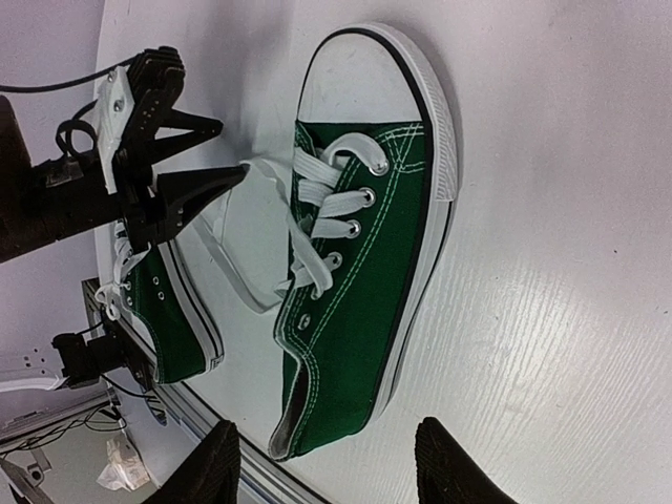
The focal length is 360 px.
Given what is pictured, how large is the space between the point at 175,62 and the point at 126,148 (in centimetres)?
7.6

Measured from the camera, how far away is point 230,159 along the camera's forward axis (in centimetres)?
29.2

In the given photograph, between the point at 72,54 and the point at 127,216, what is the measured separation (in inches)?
21.39

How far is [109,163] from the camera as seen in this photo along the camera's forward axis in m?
0.191

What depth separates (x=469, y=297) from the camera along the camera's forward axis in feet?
0.616

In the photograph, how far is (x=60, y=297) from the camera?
0.602 metres

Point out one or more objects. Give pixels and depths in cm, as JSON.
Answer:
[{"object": "shoe", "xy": [368, 263], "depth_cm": 18.1}]

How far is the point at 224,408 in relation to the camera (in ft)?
1.292

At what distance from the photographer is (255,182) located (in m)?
0.277

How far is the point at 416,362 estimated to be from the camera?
8.55 inches

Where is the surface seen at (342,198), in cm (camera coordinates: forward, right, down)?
(16.7, 0.7, -2.5)

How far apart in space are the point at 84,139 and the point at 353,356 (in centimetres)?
64.4

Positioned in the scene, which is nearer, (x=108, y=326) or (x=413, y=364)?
(x=413, y=364)

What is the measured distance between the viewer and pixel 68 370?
1.465ft

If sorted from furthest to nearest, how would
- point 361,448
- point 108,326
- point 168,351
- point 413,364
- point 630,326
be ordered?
point 108,326 → point 168,351 → point 361,448 → point 413,364 → point 630,326

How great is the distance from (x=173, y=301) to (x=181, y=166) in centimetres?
14.0

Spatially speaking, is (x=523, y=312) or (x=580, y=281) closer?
(x=580, y=281)

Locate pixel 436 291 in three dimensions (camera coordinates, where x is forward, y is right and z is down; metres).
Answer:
(0.200, 0.061, 0.022)
